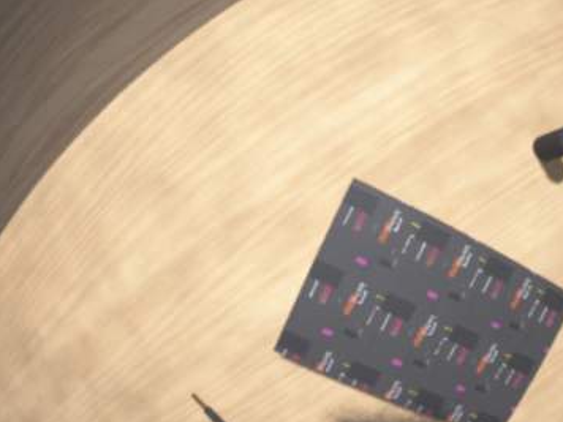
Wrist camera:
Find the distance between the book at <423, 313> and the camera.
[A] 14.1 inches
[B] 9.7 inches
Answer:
[B] 9.7 inches
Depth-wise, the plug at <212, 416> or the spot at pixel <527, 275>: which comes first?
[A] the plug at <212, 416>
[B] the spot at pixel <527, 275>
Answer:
[B] the spot at pixel <527, 275>
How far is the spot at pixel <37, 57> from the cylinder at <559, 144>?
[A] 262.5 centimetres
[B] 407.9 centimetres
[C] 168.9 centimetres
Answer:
[C] 168.9 centimetres
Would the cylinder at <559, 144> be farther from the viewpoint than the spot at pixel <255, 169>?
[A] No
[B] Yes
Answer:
[A] No
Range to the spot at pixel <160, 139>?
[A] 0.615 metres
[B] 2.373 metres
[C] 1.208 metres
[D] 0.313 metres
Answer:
[D] 0.313 metres
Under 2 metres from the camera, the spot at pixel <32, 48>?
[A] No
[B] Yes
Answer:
[B] Yes
